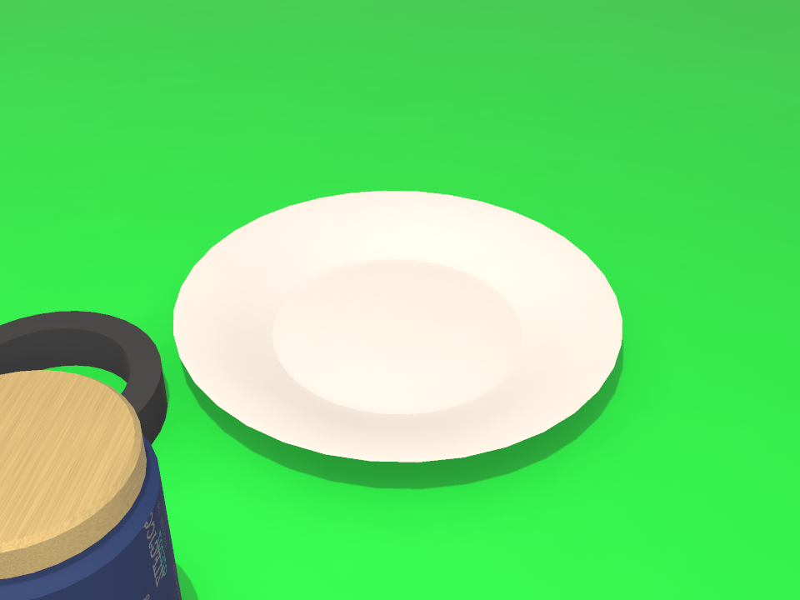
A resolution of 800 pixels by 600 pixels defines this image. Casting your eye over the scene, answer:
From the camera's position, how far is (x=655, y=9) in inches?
37.02

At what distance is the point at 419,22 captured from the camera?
0.905 metres

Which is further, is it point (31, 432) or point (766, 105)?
point (766, 105)

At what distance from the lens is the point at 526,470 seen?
466 mm

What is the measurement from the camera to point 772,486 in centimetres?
46.0

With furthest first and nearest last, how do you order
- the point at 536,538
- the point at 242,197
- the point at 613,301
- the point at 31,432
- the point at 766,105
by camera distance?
1. the point at 766,105
2. the point at 242,197
3. the point at 613,301
4. the point at 536,538
5. the point at 31,432

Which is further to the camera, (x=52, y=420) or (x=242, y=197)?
(x=242, y=197)

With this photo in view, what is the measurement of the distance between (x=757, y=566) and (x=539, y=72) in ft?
1.631

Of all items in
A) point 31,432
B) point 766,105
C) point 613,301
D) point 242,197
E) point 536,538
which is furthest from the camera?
point 766,105

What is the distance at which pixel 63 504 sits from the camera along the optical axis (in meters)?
0.298

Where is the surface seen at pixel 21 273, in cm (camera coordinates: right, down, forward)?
(-21.7, -1.5, 58.4)

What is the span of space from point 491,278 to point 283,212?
12.9 cm

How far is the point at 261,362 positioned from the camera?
51.3 cm

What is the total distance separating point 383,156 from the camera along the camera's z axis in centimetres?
70.4

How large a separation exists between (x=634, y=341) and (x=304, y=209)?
207mm

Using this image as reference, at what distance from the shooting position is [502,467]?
46.7 cm

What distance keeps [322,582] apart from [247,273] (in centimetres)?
20.6

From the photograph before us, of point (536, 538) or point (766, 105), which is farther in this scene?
point (766, 105)

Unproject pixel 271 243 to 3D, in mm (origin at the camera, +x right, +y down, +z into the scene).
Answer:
(-74, -32, 585)

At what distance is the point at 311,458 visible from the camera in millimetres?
469

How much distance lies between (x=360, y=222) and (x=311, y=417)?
0.168m

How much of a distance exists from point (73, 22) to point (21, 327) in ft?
1.546

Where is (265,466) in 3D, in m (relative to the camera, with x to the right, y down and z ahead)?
(-0.061, 0.076, 0.465)
